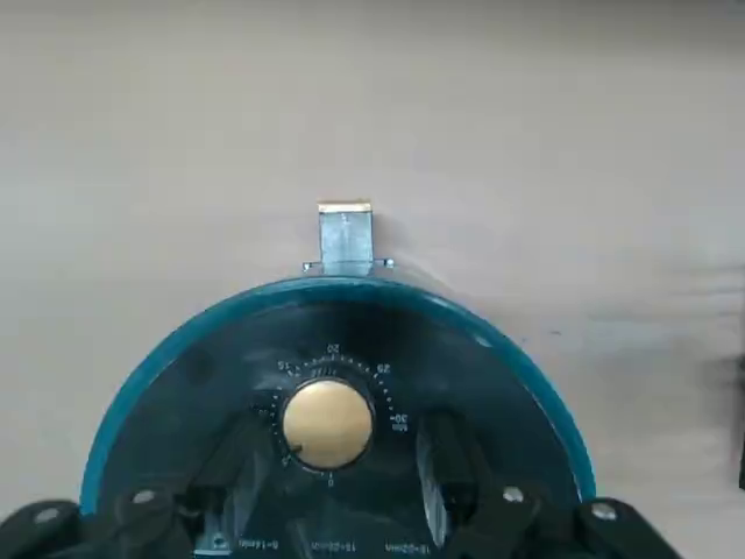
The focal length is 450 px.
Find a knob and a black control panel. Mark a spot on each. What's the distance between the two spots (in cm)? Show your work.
Knob: pixel (328, 424), depth ≈ 15.5 cm
Black control panel: pixel (383, 338), depth ≈ 17.3 cm
Gap across the image ≈ 3.4 cm
Depth gap = 17.3 - 15.5 = 1.8 cm
Total distance = sqrt(gap across the image^2 + depth gap^2) = sqrt(3.4^2 + 1.8^2) = 3.8 cm
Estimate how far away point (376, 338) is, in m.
0.173
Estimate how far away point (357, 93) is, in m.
0.421
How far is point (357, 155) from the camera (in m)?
0.424
